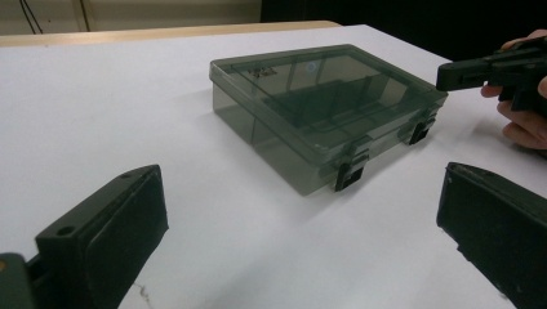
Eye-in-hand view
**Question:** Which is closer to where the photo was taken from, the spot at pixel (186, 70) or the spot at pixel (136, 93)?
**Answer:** The spot at pixel (136, 93)

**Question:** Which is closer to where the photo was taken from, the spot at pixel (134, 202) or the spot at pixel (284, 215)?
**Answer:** The spot at pixel (134, 202)

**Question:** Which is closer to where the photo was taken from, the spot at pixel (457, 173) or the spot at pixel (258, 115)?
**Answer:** The spot at pixel (457, 173)

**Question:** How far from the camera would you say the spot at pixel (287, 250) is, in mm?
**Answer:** ~165 mm

